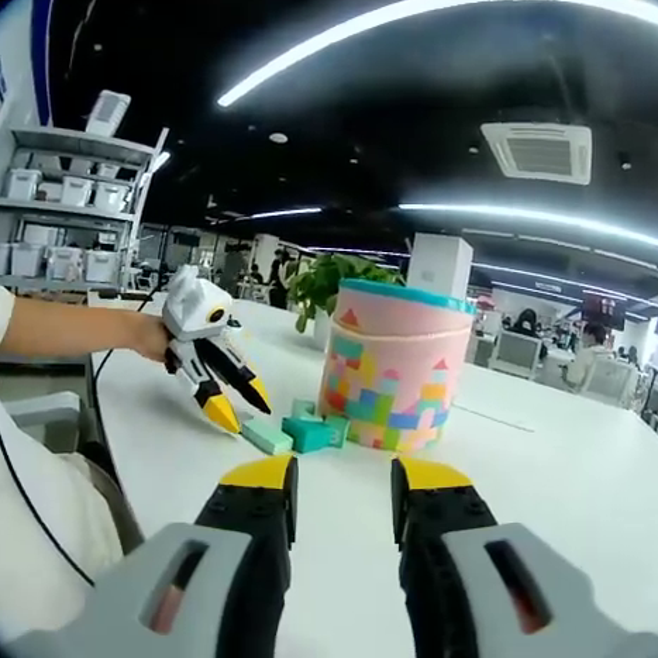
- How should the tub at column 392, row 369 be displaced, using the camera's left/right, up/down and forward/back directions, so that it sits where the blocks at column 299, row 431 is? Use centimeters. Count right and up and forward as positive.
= [-11, -7, -2]
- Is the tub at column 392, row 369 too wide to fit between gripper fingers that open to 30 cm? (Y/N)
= N
